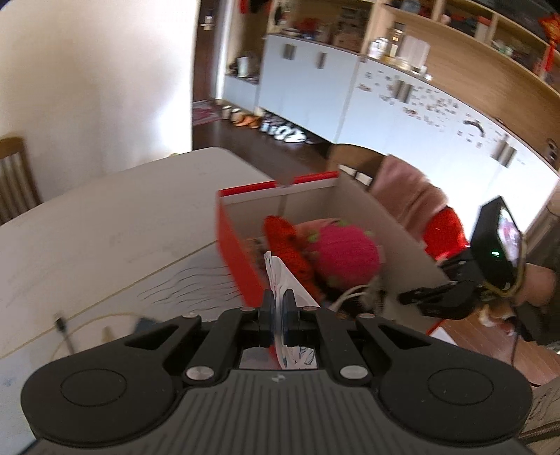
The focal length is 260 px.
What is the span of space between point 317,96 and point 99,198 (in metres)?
1.999

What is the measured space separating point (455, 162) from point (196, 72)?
108.86 inches

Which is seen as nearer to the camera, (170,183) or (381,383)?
(381,383)

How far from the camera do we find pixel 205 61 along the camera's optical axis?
97.25 inches

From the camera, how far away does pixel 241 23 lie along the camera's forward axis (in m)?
2.195

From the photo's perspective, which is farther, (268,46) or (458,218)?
(268,46)

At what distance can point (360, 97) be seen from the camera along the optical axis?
1.703 m

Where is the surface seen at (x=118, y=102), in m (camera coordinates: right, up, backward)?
(-0.703, 0.582, -0.890)

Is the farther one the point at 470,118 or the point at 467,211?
the point at 467,211

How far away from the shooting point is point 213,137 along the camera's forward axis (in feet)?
7.371

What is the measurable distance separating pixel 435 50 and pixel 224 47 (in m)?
2.145

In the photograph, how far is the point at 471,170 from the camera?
4.476 feet

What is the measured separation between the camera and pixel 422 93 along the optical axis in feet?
4.508

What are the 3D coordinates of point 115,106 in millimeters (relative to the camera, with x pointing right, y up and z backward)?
(-718, 566, -888)

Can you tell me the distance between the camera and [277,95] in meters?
2.248

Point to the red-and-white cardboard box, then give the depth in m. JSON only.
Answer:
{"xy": [234, 245], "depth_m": 0.291}

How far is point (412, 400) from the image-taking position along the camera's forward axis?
0.046m

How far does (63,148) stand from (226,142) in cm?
155.6
